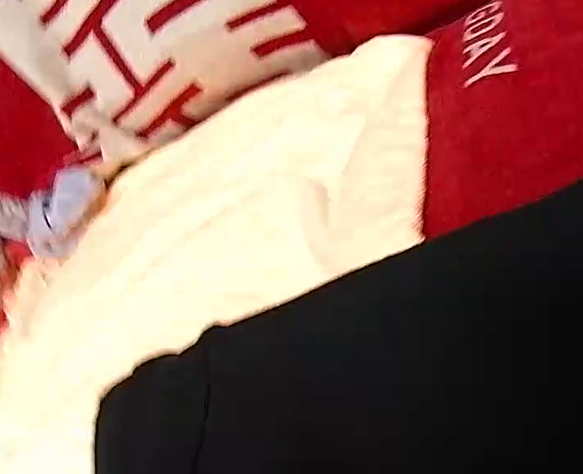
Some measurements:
Which is farther from the spot the photo was taken from, the cream garment at (237, 255) or point (355, 74)? Point (355, 74)
Answer this for the image: point (237, 299) closer to the camera than point (9, 310)? Yes
For the log: distance between point (355, 74) and point (165, 158)? [centimeters] Approximately 21.7 centimeters
which of point (219, 32) and point (165, 158) does the camera see from farther away Point (165, 158)
